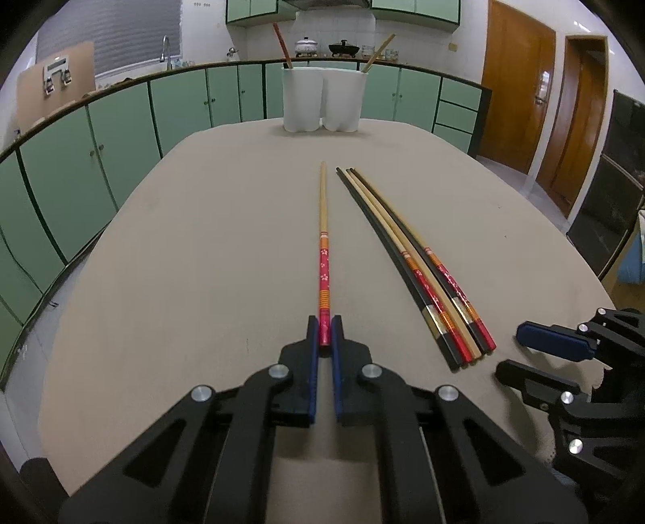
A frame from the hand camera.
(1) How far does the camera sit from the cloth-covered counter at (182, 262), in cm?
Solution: 16.3
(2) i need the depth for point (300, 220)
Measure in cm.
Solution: 20.3
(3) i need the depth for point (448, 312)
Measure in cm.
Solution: 13.6
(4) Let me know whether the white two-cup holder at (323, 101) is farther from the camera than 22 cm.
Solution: yes
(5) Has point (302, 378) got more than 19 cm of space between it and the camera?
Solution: no
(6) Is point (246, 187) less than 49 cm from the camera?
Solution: yes
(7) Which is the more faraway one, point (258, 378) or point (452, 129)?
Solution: point (452, 129)
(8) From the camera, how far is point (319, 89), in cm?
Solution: 34.8
